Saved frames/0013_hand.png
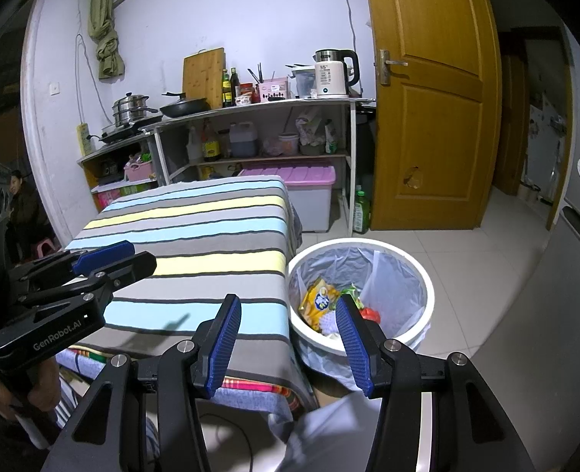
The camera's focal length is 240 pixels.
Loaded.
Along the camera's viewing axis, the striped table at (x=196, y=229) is 43.3 centimetres out.
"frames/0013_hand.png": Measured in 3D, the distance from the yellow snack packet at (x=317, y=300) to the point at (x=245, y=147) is 115.6 centimetres.
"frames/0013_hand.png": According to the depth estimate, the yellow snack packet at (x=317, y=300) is 44.0 centimetres from the camera.
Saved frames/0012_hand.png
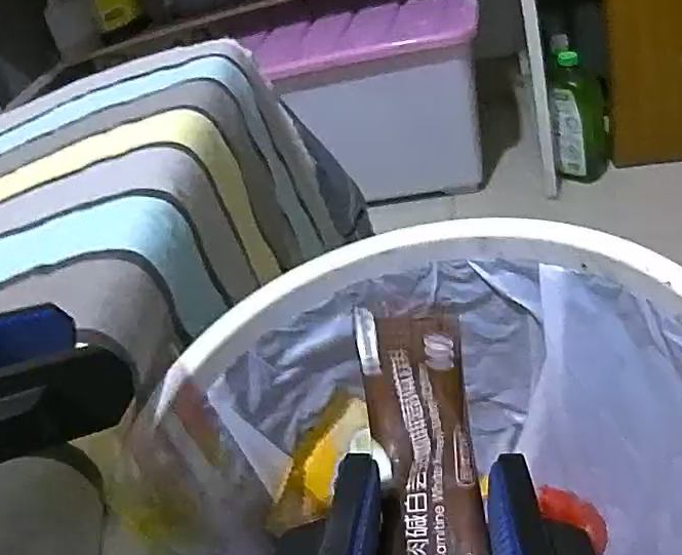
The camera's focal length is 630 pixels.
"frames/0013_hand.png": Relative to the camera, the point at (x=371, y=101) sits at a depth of 86.1 centimetres.
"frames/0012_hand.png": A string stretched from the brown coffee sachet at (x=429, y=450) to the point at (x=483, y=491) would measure 1.4 centimetres.
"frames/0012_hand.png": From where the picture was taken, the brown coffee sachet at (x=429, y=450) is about 12.3 centimetres away.
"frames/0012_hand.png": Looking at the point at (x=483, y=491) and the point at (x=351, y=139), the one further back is the point at (x=351, y=139).
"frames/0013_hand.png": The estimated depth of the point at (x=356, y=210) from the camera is 122.5 centimetres.
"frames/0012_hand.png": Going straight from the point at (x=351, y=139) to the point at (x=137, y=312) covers 87.7 centimetres.
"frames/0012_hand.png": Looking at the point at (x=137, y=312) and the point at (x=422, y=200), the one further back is the point at (x=422, y=200).
